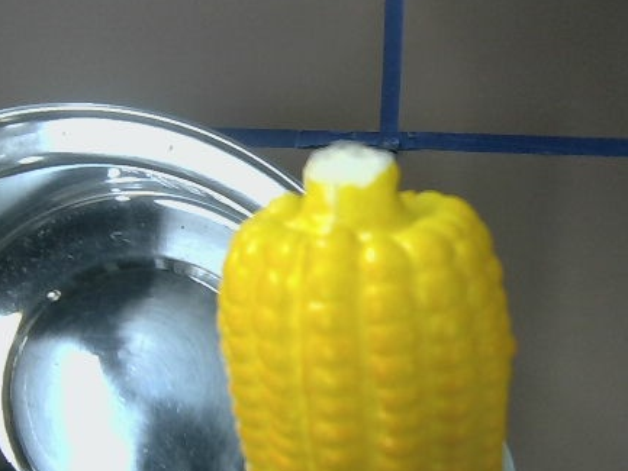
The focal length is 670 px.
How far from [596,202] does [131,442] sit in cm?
27.6

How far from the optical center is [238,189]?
0.770ft

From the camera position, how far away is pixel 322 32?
36.5 centimetres

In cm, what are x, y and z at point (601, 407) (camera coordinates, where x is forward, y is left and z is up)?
(36.6, -15.9, -9.5)

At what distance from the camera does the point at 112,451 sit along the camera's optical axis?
0.330 meters

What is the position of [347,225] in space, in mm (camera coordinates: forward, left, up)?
(106, -5, 2)

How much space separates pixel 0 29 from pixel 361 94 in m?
0.194

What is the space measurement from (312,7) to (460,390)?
11.81 inches

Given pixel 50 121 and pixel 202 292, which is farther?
pixel 202 292

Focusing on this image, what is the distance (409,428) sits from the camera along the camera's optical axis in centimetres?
10.3

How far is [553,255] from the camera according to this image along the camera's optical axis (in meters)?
0.367

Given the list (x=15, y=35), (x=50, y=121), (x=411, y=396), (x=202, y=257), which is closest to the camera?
(x=411, y=396)

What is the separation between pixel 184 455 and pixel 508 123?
0.243 meters

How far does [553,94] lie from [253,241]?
30.4 cm

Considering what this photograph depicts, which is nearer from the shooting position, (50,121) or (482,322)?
(482,322)

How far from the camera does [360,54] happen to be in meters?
0.366

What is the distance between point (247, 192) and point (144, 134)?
0.040 metres

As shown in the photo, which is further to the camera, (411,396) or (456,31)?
(456,31)

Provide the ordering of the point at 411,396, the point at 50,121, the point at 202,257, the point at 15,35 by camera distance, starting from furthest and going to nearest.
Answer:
1. the point at 15,35
2. the point at 202,257
3. the point at 50,121
4. the point at 411,396

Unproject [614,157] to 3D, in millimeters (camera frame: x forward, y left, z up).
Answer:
(368, -163, 43)

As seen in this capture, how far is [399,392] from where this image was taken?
10.1 centimetres

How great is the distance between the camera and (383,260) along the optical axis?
0.334 ft

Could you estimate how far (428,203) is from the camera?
0.113 meters
